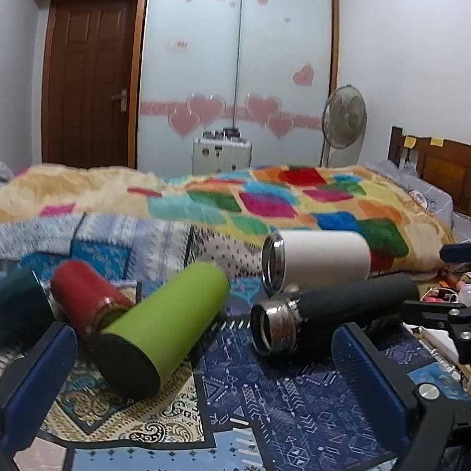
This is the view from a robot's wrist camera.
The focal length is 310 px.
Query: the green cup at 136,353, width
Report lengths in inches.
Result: roughly 2.3 in
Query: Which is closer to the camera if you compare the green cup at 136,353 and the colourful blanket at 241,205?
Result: the green cup
